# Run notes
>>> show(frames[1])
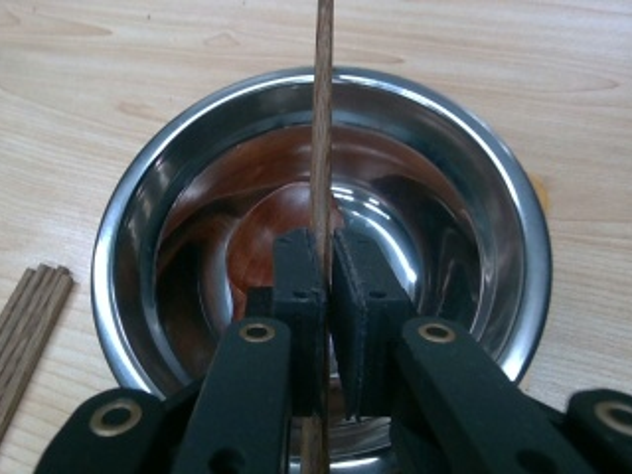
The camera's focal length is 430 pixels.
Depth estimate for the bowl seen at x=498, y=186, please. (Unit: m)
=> 0.136 meters
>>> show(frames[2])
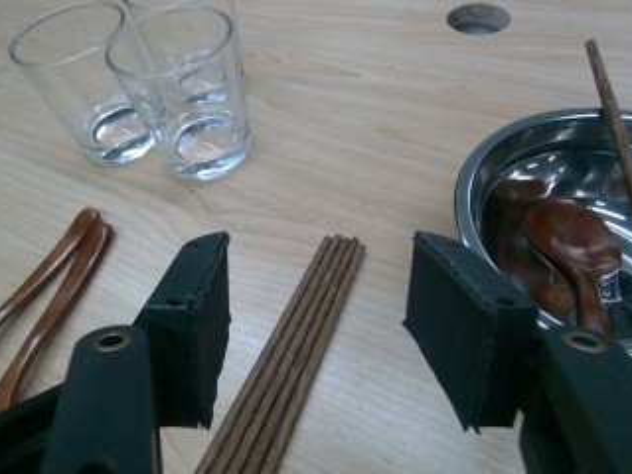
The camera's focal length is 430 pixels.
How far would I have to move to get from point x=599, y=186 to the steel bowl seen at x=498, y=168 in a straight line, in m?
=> 0.056 meters
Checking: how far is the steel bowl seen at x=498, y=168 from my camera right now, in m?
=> 0.219 meters
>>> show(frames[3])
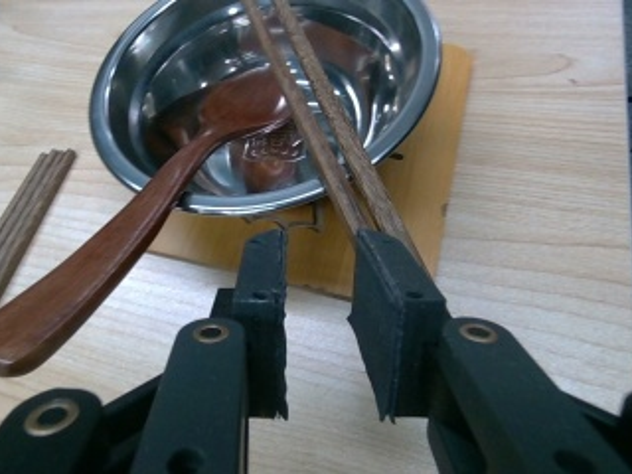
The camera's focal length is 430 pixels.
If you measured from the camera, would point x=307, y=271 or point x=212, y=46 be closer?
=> Point x=307, y=271
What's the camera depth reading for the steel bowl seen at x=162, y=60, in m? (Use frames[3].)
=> 0.191 meters
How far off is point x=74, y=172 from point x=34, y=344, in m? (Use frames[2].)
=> 0.139 meters
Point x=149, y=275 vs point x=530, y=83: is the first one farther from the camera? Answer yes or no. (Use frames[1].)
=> No
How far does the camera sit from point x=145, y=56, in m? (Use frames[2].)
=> 0.266 meters
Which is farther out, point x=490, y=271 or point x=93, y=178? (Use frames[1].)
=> Point x=93, y=178
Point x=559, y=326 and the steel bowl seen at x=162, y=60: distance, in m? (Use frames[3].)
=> 0.195 meters
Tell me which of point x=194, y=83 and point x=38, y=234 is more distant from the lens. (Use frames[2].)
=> Point x=38, y=234
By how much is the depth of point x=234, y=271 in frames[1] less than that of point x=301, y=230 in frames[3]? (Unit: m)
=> 0.032 meters
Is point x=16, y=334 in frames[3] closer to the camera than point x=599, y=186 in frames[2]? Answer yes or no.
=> Yes
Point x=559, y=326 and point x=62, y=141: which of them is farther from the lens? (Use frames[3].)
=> Point x=62, y=141
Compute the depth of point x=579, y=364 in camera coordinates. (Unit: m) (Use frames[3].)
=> 0.149 meters
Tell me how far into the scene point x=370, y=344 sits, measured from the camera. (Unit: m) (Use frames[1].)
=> 0.075 meters
